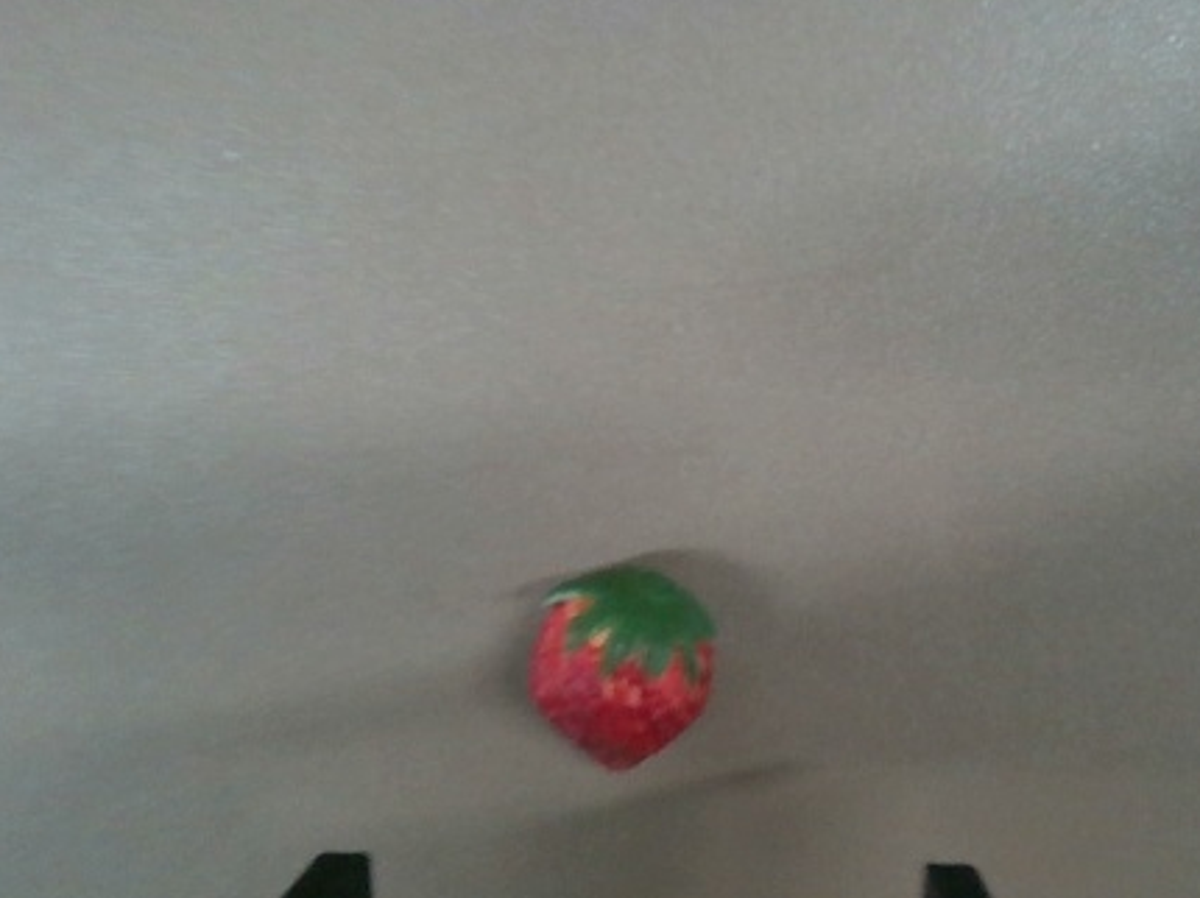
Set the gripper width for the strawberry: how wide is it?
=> 1.2 inches
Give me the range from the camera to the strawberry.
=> 6.8 inches
